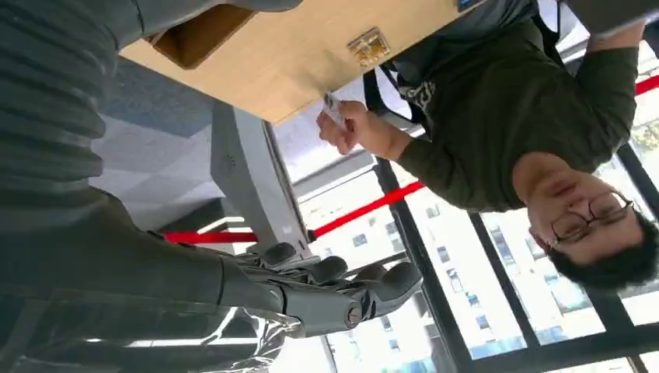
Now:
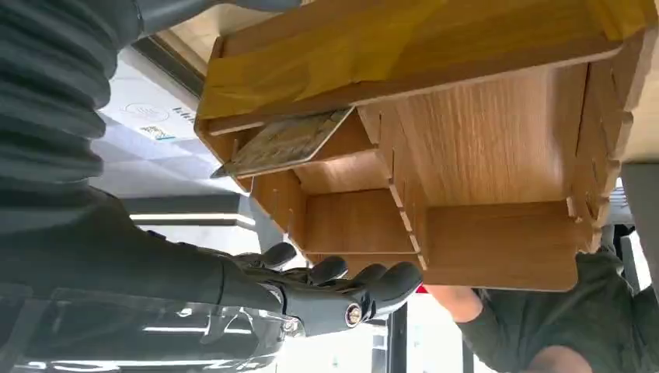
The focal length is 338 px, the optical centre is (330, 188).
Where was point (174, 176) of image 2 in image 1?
[148, 207]
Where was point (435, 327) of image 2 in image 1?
[450, 236]
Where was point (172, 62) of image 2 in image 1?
out of view
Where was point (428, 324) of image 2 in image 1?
[443, 236]
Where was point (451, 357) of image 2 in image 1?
[475, 255]
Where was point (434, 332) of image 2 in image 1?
[452, 241]
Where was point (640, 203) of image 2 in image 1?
out of view
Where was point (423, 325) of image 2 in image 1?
[439, 240]
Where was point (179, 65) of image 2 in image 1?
out of view
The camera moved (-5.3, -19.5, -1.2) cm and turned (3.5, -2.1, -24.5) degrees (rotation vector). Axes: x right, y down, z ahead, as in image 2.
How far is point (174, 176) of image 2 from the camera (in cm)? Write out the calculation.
Same point in image 1: (148, 207)
Lens distortion: small
Corrected for the turn = (148, 207) rotated by (-3.5, 2.1, 24.5) degrees = (168, 153)
Parallax in y = 153 - 176 = -23 px
Pixels from centre = 153 - 188 = -35 px
Depth = (focal length × move down - pixels from centre × move ahead) / parallax = (338 × (-19.5) - (-35) × (-1.2)) / (-23) = (-6591 - 42) / (-23) = -6633 / (-23) = 288.4 cm
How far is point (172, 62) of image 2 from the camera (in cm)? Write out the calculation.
Same point in image 1: out of view, so can't triangulate
Depth by eye ≈ 22.2 cm
